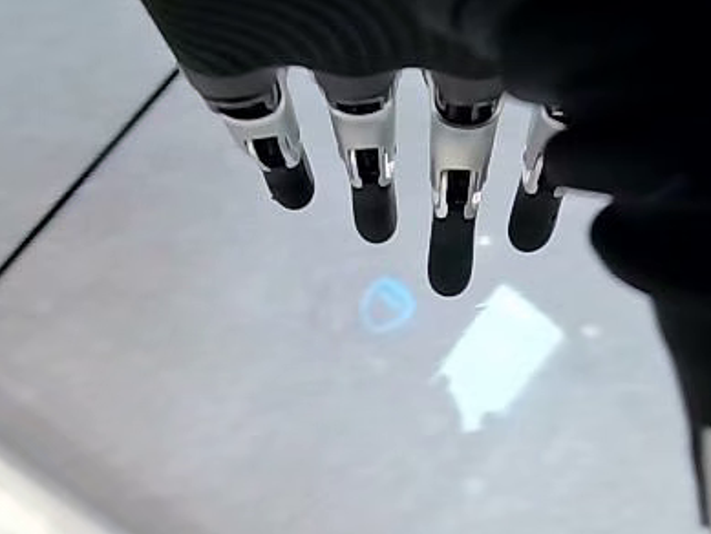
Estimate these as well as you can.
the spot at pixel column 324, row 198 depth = 46 cm.
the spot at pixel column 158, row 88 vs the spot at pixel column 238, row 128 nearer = The spot at pixel column 238, row 128.
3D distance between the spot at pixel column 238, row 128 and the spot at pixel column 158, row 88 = 35 cm.
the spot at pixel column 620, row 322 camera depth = 47 cm.
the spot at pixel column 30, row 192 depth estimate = 43 cm.
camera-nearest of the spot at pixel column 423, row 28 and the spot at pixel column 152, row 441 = The spot at pixel column 423, row 28.
